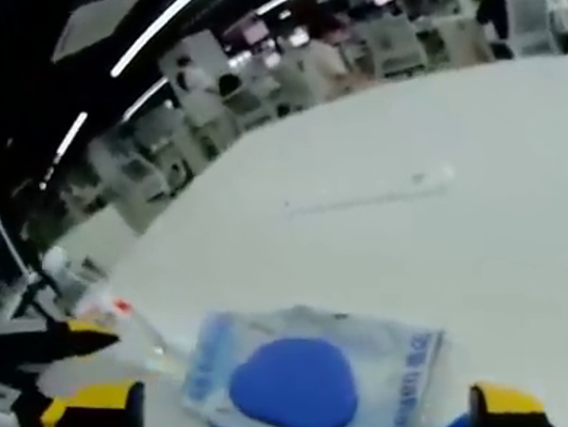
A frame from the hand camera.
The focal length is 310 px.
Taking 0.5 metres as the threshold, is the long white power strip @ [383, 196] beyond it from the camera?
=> No
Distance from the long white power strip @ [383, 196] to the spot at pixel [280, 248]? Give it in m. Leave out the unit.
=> 0.144
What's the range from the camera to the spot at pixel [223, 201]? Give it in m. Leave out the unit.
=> 0.639
